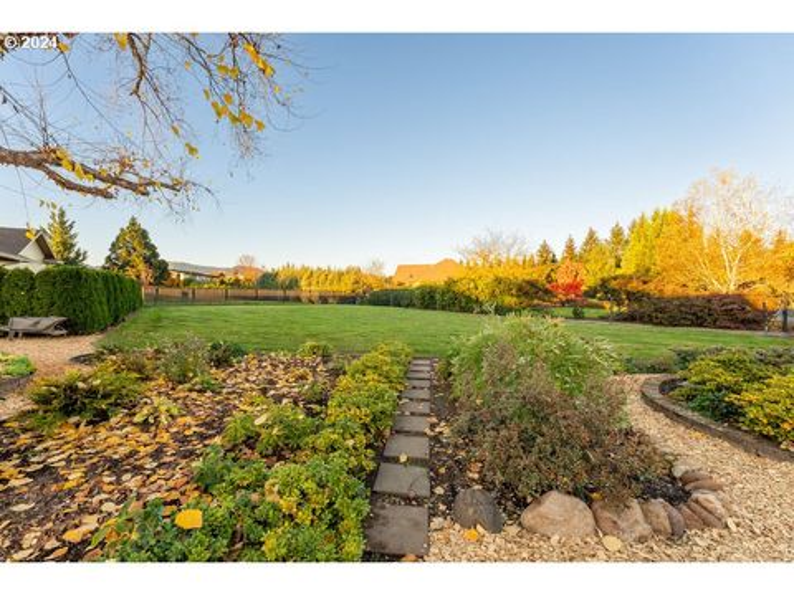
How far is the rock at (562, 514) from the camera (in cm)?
179.7
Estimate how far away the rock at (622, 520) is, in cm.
179.8
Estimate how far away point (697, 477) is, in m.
2.313
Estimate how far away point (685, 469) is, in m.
2.417
